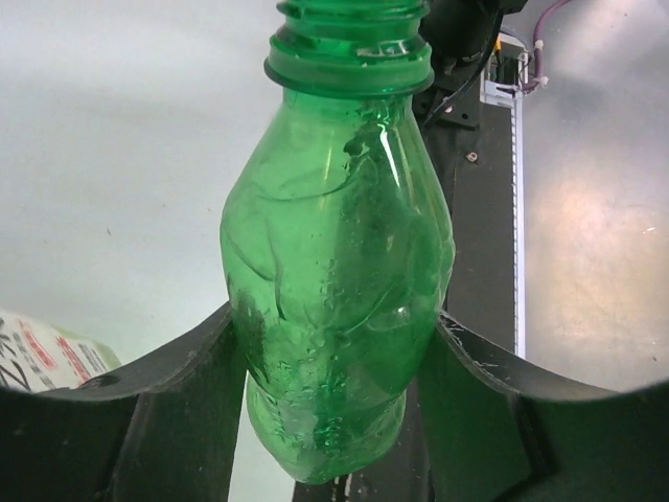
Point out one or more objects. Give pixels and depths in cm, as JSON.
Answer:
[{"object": "green bottle", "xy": [335, 272], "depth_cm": 8.6}]

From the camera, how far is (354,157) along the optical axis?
80 mm

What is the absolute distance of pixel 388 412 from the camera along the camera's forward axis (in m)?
0.128

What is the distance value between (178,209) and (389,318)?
0.258m

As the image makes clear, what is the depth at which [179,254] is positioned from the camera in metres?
0.297

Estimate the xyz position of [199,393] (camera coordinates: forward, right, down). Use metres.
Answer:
(0.085, -0.029, 0.029)

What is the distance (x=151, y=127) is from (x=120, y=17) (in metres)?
0.117

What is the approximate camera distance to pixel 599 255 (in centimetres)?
36.1

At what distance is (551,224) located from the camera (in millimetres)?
363

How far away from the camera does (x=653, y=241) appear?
1.240ft

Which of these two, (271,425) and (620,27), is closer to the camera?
(271,425)

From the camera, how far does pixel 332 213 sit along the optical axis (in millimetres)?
83

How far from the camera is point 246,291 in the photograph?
9.6 cm

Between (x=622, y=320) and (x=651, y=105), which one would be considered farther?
(x=651, y=105)

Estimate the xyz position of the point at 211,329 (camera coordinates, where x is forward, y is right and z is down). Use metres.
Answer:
(0.108, -0.034, 0.020)

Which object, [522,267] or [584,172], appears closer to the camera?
[522,267]

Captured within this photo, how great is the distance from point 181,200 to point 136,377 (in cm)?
25.6

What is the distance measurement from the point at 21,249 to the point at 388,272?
297 mm
